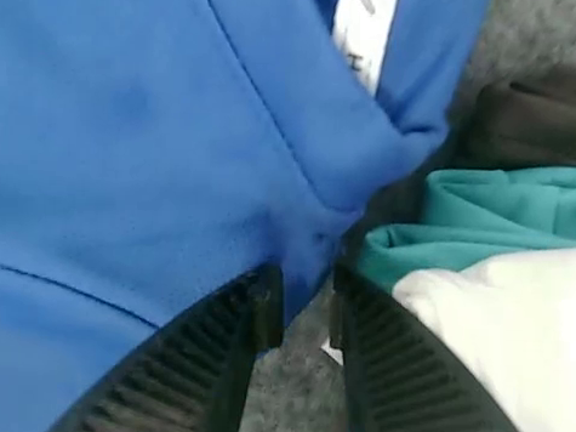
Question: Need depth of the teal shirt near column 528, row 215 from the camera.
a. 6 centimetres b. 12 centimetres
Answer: b.

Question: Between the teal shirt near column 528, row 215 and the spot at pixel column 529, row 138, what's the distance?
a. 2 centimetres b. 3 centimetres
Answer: a.

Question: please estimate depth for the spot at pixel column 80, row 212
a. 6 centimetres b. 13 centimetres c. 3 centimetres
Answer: b.

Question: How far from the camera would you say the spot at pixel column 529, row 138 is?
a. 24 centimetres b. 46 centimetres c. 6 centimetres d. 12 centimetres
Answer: d.

